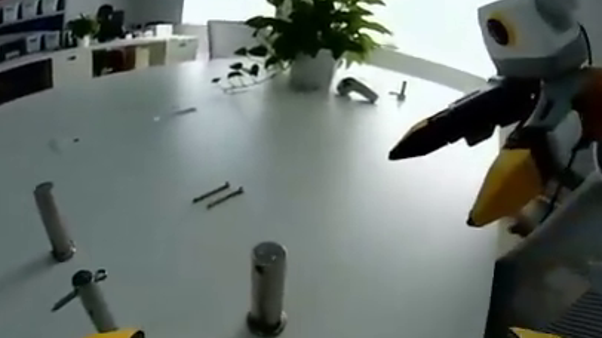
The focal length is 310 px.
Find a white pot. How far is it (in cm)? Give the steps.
Position in the image: (312, 73)
Opposite edges: (289, 71), (334, 71)
Span in the image = 334 - 289 = 45 px
Physical span ≈ 13.0 cm
Distance from the camera = focal length · physical span / span in the image = 310 · 13.0 / 45 = 89.6 cm
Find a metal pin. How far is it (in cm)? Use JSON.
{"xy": [61, 242], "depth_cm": 19.3}
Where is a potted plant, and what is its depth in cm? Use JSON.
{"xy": [321, 27], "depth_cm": 78.0}
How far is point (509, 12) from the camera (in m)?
0.159
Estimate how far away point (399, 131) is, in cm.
65.2
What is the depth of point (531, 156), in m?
0.132
